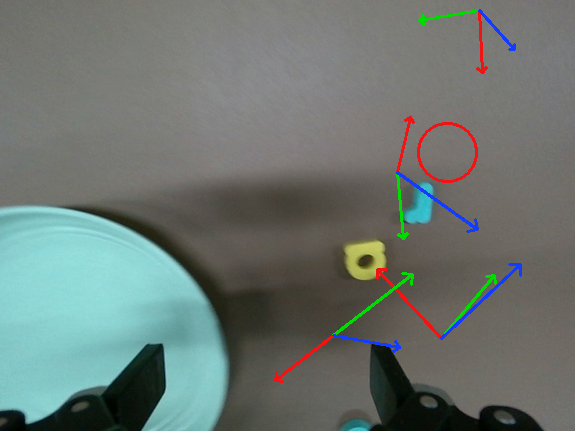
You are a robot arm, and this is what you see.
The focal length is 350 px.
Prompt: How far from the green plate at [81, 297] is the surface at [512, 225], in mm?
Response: 285

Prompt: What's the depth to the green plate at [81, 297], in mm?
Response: 220

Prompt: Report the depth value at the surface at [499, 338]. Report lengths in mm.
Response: 248

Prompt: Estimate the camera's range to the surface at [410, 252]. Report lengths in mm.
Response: 231

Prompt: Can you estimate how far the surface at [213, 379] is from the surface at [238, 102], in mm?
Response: 172

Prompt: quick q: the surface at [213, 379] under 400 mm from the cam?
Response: yes

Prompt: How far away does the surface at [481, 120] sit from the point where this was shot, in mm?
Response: 214

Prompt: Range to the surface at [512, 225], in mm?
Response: 230

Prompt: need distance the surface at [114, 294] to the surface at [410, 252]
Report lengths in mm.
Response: 193

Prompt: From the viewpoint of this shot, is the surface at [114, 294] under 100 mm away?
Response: no

